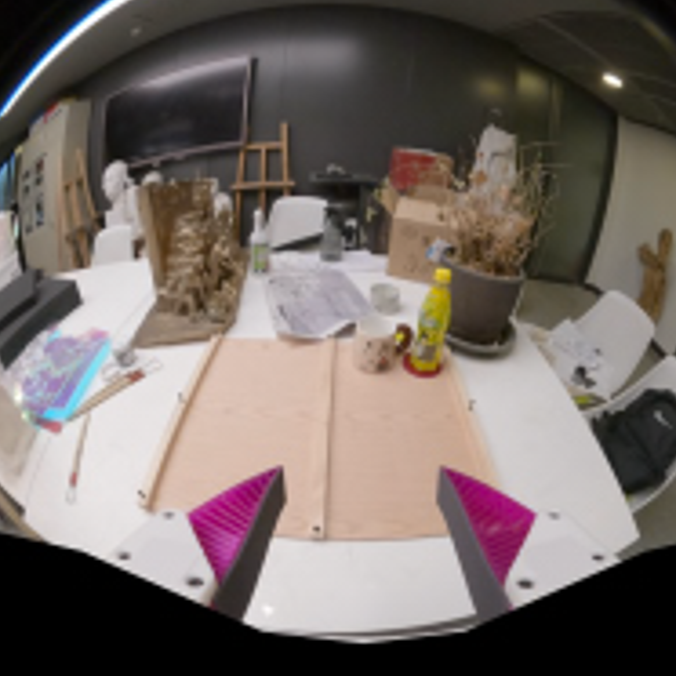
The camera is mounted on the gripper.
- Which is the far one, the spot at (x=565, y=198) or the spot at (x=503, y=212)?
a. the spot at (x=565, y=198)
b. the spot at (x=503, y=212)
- a
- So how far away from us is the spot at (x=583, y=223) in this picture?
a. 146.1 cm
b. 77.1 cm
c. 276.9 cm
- c
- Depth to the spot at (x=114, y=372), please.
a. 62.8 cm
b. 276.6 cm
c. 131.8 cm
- a
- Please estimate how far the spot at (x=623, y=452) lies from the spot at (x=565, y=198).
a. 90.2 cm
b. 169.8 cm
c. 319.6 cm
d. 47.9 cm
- c
